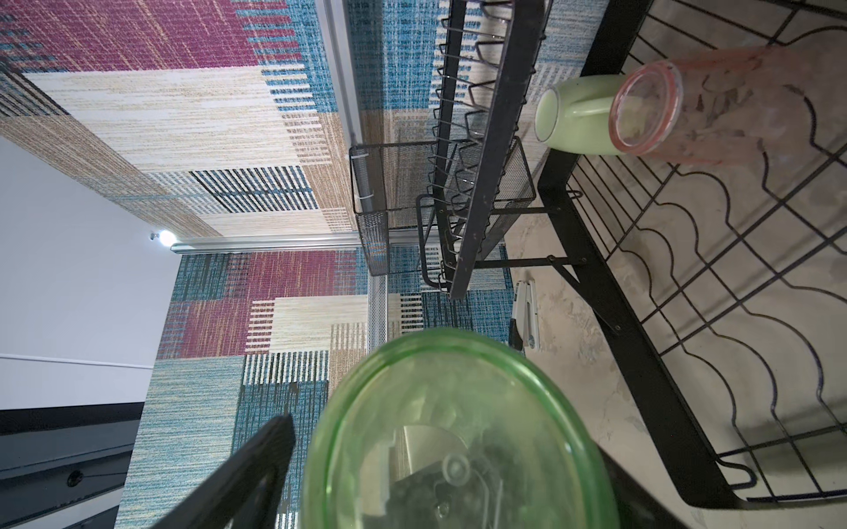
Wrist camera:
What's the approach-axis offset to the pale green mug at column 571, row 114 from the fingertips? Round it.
29 centimetres
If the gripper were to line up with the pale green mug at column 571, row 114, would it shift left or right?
Right
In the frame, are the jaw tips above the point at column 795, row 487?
Yes
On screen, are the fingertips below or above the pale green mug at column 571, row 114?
Below
